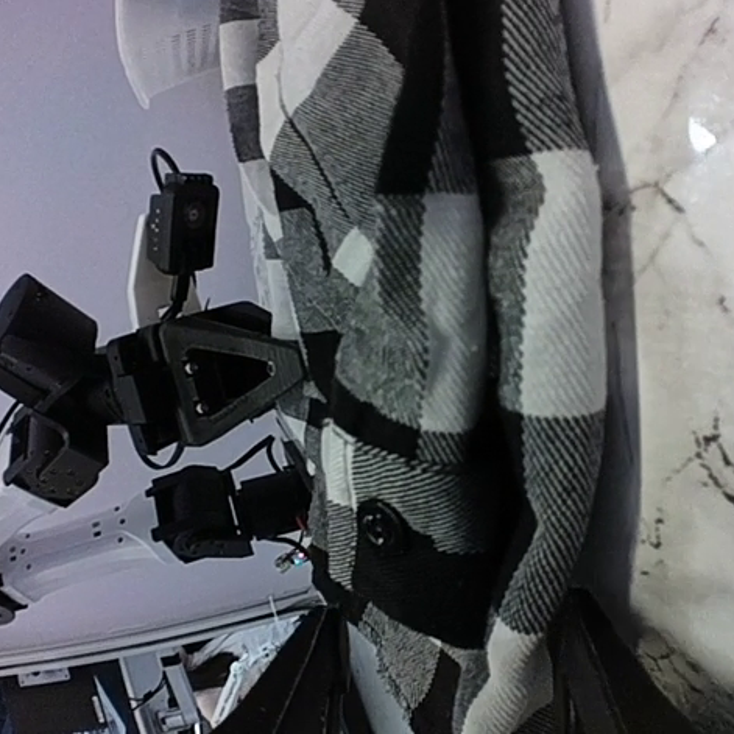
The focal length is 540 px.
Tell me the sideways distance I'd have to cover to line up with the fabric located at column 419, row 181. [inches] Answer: 0.1 left
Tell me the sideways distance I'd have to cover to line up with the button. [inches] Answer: 0.4 left
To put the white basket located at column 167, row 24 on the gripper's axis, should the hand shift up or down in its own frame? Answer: up
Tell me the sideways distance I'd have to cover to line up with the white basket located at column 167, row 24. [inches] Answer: 8.0 left
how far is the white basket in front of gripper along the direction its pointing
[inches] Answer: 13.6
